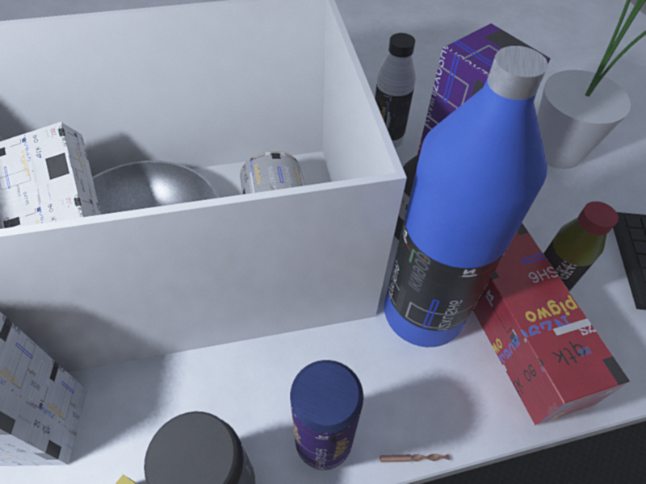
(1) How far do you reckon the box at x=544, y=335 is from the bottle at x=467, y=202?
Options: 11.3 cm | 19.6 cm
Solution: 19.6 cm
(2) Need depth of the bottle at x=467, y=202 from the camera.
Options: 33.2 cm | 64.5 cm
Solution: 33.2 cm
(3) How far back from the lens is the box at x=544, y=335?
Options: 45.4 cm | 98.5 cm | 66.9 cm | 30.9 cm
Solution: 45.4 cm
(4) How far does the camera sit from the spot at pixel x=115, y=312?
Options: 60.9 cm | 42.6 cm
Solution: 42.6 cm
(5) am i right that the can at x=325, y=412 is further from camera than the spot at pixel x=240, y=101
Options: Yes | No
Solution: No
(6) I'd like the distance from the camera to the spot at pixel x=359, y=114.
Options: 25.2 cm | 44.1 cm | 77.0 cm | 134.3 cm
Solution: 44.1 cm
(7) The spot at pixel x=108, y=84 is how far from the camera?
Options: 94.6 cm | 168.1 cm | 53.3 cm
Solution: 53.3 cm
